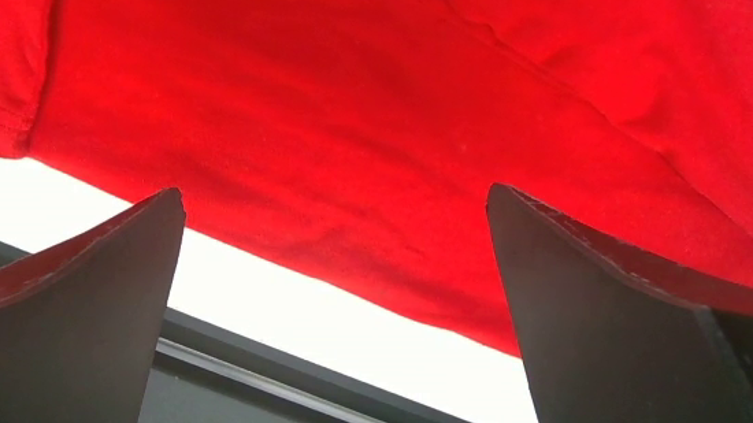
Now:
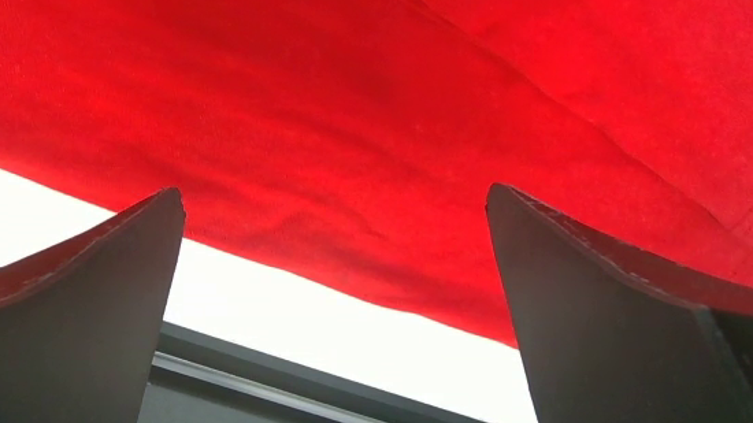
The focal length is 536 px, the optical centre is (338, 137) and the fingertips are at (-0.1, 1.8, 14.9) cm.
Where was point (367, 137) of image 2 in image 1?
[412, 154]
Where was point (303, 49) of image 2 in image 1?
[354, 66]
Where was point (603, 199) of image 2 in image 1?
[648, 225]
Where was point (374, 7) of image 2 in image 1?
[426, 28]
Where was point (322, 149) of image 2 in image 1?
[367, 165]
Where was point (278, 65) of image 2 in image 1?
[329, 80]
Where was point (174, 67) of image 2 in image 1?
[227, 79]
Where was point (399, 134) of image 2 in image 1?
[442, 152]
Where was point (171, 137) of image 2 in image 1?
[221, 147]
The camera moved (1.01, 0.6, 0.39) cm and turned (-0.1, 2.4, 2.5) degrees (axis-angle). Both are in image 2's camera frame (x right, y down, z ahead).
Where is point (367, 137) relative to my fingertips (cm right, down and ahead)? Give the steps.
Same point in image 1: (412, 154)
Lens distortion: small
With the camera's turn undone = (412, 154) rotated by (0.1, -2.4, -2.5) degrees = (390, 150)
Parallax in x = 390 − 367 = 23 px
Pixels from centre = 390 − 338 = 52 px
Depth = (focal length × move right − pixels from centre × move ahead) ÷ parallax = (536 × 1.01 − 52 × 0.39) ÷ 23 = (541.36 − 20.28) ÷ 23 = 521.08 ÷ 23 = 22.7 cm
Right of the camera = (x − centre x) × depth ÷ focal length = (367 − 338) × 22.7 ÷ 536 = 1.2 cm
Down from the camera = (y − centre y) × depth ÷ focal length = (137 − 137) × 22.7 ÷ 536 = 0.0 cm
From the fingertips = (right, down, depth) − fingertips = (1.2, 0.0, 22.7) − (-0.1, 1.8, 14.9) = (1.3, -1.8, 7.8) cm
Would closing now pinch that exact spot? no
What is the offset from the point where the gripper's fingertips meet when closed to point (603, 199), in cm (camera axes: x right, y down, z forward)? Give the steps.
Same point in image 1: (648, 225)
Lens distortion: small, but the point shifts too little to triangulate reliably
Estimated depth ≈ 23.9 cm
Right of the camera = (x − centre x) × depth ÷ focal length = (603 − 338) × 23.9 ÷ 536 = 11.8 cm
Down from the camera = (y − centre y) × depth ÷ focal length = (199 − 137) × 23.9 ÷ 536 = 2.8 cm
From the fingertips = (right, down, depth) − fingertips = (11.8, 2.8, 23.9) − (-0.1, 1.8, 14.9) = (11.9, 1.0, 9.0) cm
Would closing now pinch that exact spot? no
